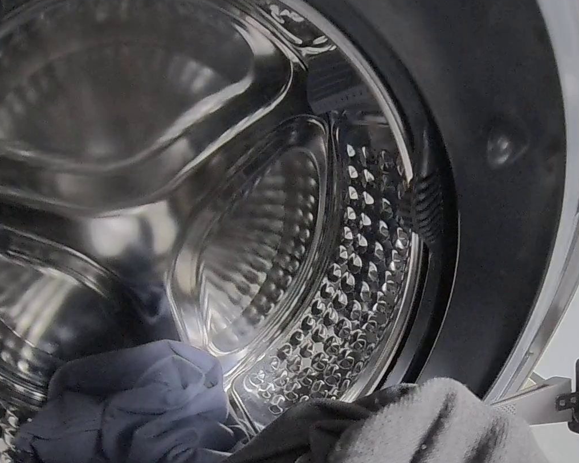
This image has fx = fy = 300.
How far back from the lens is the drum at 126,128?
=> 0.259 m or so.
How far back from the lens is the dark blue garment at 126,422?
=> 0.208 m or so.
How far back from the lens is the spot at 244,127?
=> 0.321 m or so.
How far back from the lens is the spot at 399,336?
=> 0.191 m or so.
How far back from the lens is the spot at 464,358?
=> 0.138 m or so.
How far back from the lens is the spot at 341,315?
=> 0.377 m or so.
